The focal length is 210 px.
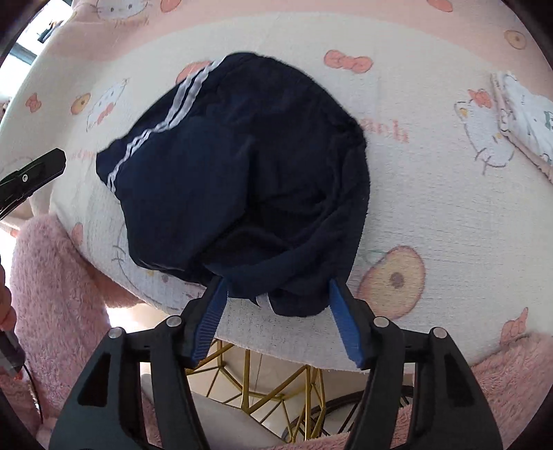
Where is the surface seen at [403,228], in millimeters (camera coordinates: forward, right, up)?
(147, 100, 0)

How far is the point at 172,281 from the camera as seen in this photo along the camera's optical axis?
170 mm

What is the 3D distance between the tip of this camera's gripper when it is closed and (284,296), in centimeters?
1.1

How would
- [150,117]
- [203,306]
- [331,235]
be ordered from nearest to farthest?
[203,306]
[331,235]
[150,117]

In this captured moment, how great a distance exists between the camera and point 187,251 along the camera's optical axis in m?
0.142

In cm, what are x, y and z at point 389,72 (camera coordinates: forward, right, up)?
(16.1, 12.3, 16.9)

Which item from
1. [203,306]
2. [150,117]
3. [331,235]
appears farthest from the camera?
[150,117]

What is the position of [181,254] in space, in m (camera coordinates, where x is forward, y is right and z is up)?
(0.143, -0.068, -0.019)

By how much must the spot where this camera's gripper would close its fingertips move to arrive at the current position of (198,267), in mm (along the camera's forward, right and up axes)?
(17, -57, 8)

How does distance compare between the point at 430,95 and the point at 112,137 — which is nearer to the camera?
the point at 430,95

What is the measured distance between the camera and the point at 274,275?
125mm

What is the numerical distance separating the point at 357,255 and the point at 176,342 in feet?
0.432

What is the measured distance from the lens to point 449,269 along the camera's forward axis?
0.133 meters

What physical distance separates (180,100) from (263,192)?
13.8 centimetres

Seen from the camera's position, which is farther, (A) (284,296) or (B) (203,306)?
(A) (284,296)

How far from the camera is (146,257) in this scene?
0.147m

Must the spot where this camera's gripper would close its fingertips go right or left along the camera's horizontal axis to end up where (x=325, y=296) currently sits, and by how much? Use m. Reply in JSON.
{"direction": "right", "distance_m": 0.030}

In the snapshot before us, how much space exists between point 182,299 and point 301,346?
0.354ft

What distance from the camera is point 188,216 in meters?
0.144

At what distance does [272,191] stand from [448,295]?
0.171 meters

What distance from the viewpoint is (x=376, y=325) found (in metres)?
0.071

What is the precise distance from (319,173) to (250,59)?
0.139m

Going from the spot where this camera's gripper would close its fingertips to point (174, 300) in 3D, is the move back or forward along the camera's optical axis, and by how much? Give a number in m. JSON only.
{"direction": "forward", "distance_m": 0.040}

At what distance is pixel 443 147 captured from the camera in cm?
14.2

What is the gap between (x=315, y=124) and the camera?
15.0cm

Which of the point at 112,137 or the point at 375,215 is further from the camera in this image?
the point at 112,137

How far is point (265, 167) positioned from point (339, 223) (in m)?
0.064
